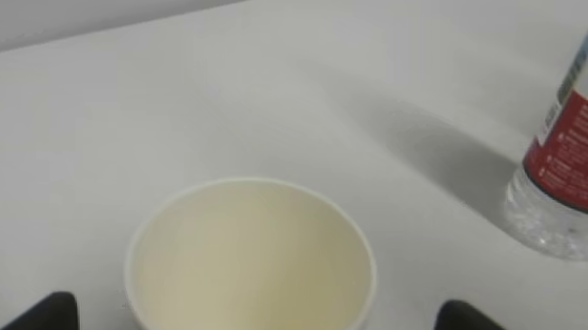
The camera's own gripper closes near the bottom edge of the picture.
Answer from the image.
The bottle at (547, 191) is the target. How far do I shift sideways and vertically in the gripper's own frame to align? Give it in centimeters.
Move the gripper 14.5 centimeters right and 2.4 centimeters down.
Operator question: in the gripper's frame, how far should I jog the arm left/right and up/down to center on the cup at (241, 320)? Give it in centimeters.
In the gripper frame, pointing the fingers straight at the cup at (241, 320) calls for a shift of 0.7 centimeters left and 5.6 centimeters down.
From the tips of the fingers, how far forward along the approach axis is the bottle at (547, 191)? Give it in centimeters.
Roughly 14.3 centimeters ahead of the tips.
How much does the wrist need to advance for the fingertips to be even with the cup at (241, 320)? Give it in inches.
That'd be 3.1 inches.
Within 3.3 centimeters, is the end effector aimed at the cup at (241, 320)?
No
